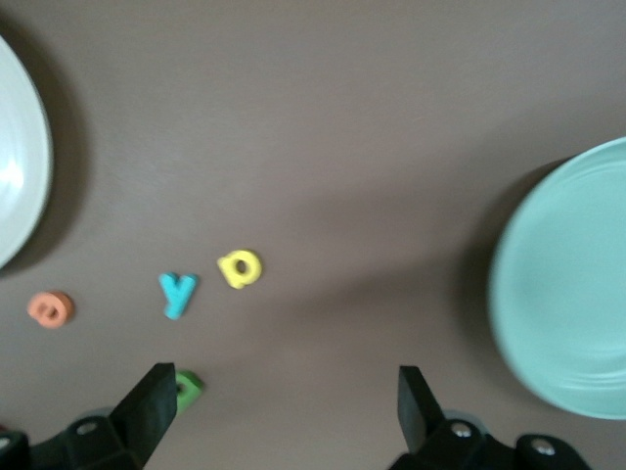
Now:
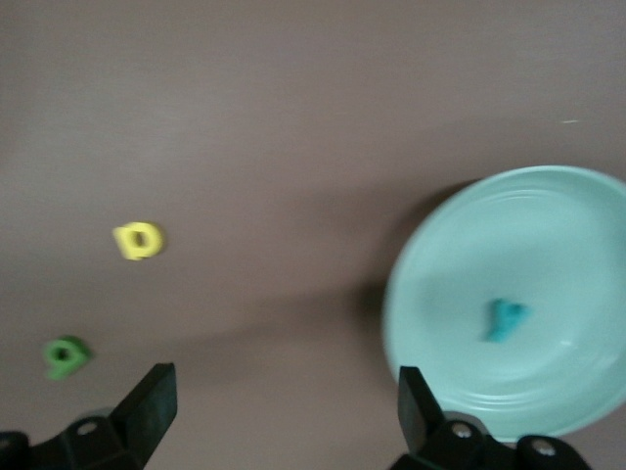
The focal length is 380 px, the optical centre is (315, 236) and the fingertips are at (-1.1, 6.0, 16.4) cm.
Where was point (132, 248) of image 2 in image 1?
[236, 276]
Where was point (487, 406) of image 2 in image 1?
[598, 385]
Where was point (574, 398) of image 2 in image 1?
out of view
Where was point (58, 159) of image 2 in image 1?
[156, 203]
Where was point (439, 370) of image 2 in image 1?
[546, 355]
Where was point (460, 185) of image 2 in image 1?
[545, 168]
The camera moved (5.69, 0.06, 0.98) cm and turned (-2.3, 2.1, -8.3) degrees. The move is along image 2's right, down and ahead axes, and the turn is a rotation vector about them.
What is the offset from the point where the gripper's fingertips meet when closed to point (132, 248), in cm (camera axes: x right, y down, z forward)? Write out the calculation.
Same point in image 1: (236, 276)
Lens distortion: small
Corrected for the turn = (236, 276) rotated by (2.3, -2.1, 8.3) degrees = (218, 248)
Disparity in x = 218 - 132 = 86 px
Pixels from centre = 218 - 315 = -97 px
Depth = (focal length * move right - pixels from centre * move ahead) / disparity = (380 * 5.69 - (-97) * 0.98) / 86 = (2162.2 - (-95.06)) / 86 = 2257.26 / 86 = 26.2 cm
Right of the camera = (x - centre x) * depth / focal length = (132 - 315) * 26.2 / 380 = -12.6 cm
Down from the camera = (y - centre y) * depth / focal length = (248 - 236) * 26.2 / 380 = 0.8 cm
From the fingertips = (right, down, depth) - fingertips = (-12.6, 0.8, 26.2) - (-1.1, 6.0, 16.4) = (-11.5, -5.2, 9.8) cm
Would the fingertips close on that exact spot? no
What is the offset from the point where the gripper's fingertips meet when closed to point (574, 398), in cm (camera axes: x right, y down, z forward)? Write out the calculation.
Same point in image 1: out of view, so can't triangulate
Estimated depth: about 28.1 cm
Right of the camera: about 19.4 cm
Down from the camera: about 12.1 cm
From the fingertips = (right, down, depth) - fingertips = (19.4, 12.1, 28.1) - (-1.1, 6.0, 16.4) = (20.5, 6.1, 11.7) cm
Would the fingertips close on that exact spot? no
